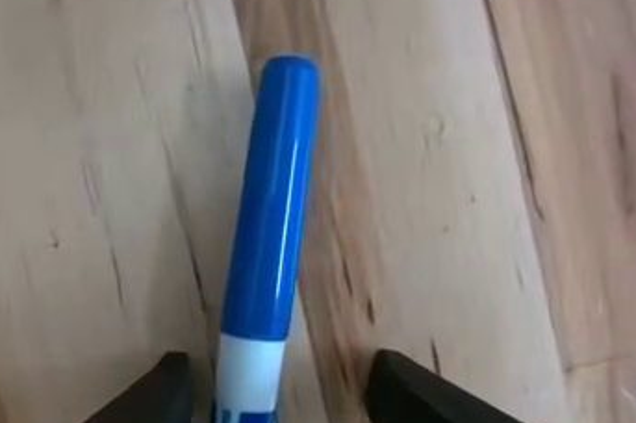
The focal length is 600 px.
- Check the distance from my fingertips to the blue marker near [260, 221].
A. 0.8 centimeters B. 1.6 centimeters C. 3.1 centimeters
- C.
